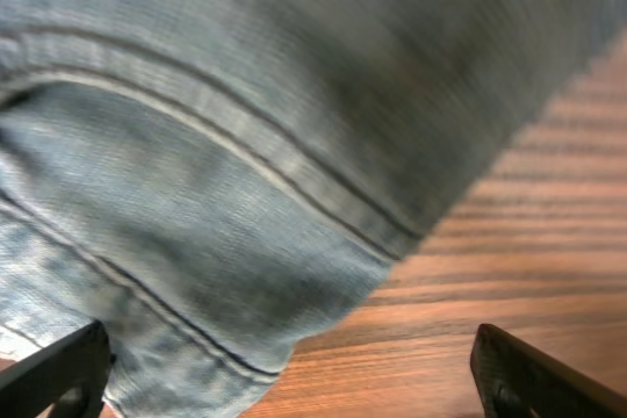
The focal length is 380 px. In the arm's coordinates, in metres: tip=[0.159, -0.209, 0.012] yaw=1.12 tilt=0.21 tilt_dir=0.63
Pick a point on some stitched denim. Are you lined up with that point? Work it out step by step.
Stitched denim: pixel (204, 155)
Going straight down, the gripper lands at: (277, 279)
Offset right in the picture ≈ -0.017 m
Offset up in the picture ≈ 0.040 m
Picture right, in the arm's axes = (cos(yaw), sin(yaw)) = (cos(1.12), sin(1.12)) = (0.436, 0.900)
Picture up, in the arm's axes = (-sin(yaw), cos(yaw)) = (-0.900, 0.436)
Move = offset right × picture right + offset up × picture up = -0.017 × (0.436, 0.900) + 0.040 × (-0.900, 0.436) = (-0.043, 0.002) m
New position = tip + move = (0.159, -0.209) + (-0.043, 0.002) = (0.116, -0.207) m
Length of the move = √((-0.043)² + 0.002²) = 0.043 m
Lined up (within 0.02 m)? 0.043 ≥ 0.02, so no
